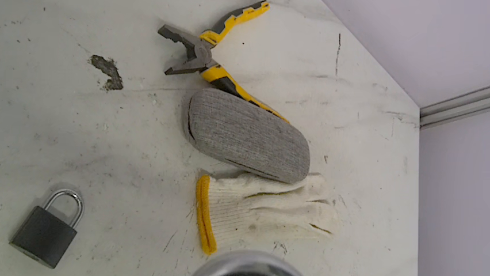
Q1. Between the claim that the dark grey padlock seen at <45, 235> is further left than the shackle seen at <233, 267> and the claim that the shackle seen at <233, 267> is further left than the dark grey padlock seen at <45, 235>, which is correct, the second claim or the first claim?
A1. the first claim

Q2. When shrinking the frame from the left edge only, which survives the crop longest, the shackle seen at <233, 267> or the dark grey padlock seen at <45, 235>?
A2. the shackle

